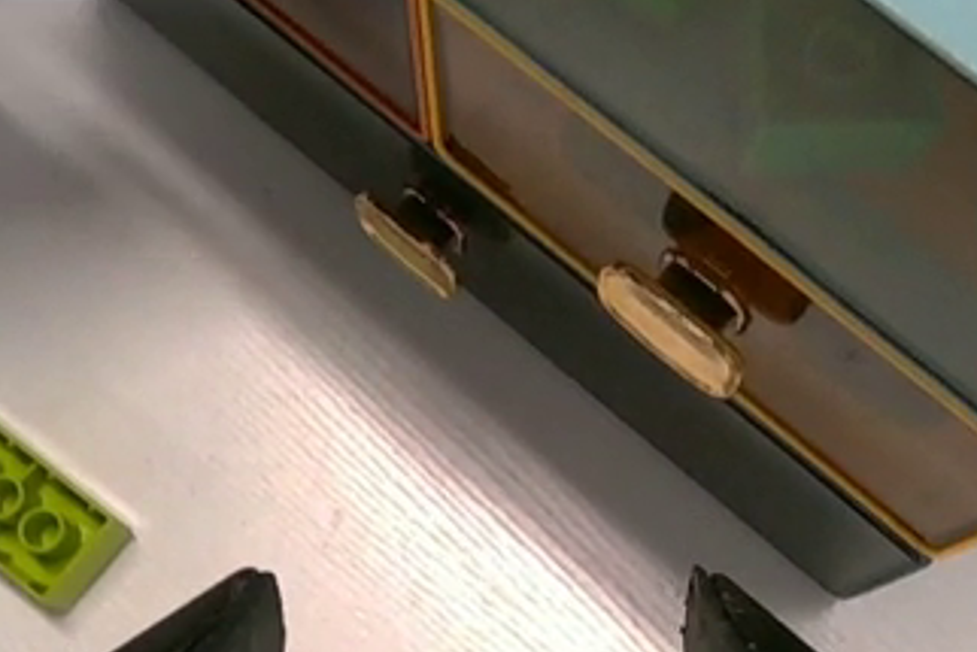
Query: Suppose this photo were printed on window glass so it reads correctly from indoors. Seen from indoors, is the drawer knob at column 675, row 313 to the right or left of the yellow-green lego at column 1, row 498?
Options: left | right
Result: right
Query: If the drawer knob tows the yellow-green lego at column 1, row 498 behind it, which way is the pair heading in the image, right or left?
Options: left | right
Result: right
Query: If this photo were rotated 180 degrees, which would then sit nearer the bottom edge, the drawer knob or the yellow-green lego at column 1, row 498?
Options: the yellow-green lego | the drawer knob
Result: the drawer knob
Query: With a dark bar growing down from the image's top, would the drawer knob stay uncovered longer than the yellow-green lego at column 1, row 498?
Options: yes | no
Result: no
